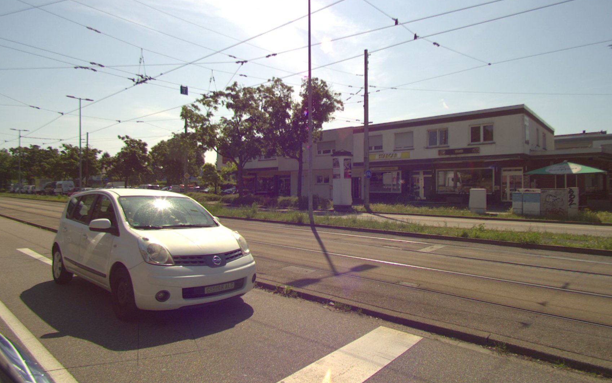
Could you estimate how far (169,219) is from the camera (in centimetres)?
594

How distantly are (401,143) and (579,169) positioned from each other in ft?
41.6

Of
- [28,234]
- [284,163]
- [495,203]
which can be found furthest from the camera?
[284,163]

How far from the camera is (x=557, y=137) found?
4073 cm

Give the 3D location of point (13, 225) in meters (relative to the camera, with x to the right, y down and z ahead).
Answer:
(-13.27, 1.48, 16.37)

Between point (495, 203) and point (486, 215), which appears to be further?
point (495, 203)

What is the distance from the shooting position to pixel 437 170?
99.5 feet

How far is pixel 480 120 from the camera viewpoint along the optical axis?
1028 inches

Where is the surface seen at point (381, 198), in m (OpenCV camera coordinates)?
(7.15, 0.61, 33.84)

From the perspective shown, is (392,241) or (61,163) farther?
(61,163)

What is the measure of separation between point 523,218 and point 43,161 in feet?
293

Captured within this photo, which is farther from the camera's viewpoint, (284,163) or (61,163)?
(61,163)

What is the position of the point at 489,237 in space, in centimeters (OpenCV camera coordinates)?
(507, 123, 994)

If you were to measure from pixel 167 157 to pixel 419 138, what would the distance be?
38991 mm

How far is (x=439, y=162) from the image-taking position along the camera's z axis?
95.0 feet

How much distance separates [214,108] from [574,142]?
39.2 m

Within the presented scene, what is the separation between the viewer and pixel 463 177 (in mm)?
28937

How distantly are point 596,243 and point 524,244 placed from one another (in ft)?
5.02

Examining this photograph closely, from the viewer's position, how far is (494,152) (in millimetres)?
25529

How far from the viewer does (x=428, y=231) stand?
1163 centimetres

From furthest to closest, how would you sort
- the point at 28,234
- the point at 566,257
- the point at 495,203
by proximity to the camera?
1. the point at 495,203
2. the point at 28,234
3. the point at 566,257

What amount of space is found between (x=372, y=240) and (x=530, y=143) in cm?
2160

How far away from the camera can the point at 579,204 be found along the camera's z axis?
57.7 feet
